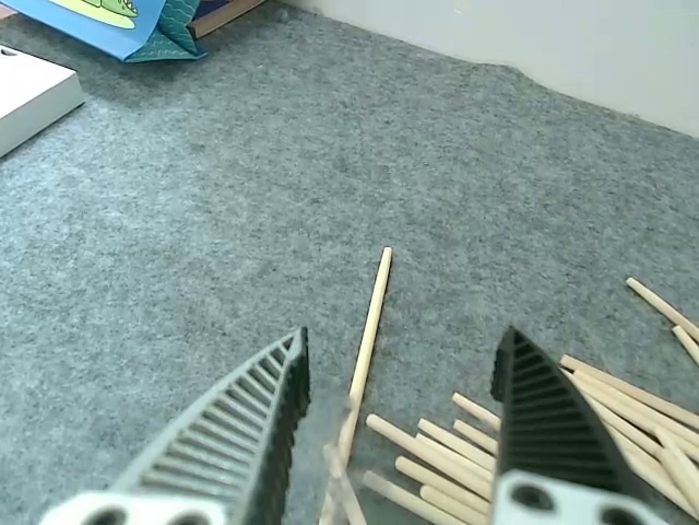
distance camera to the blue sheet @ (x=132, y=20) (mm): 330
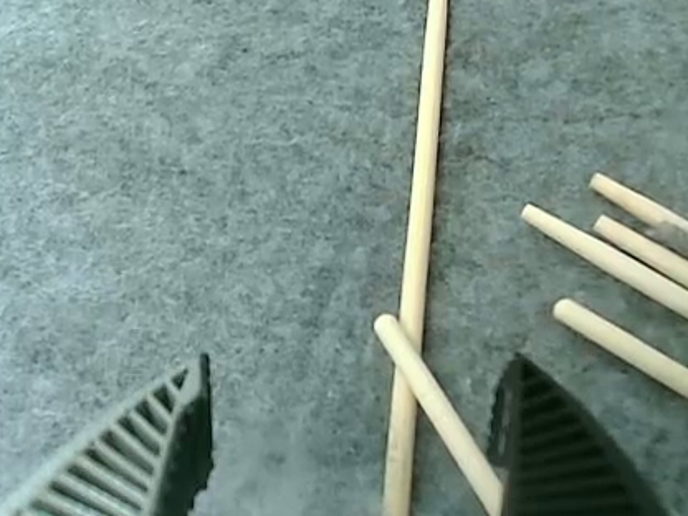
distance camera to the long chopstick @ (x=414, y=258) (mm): 184
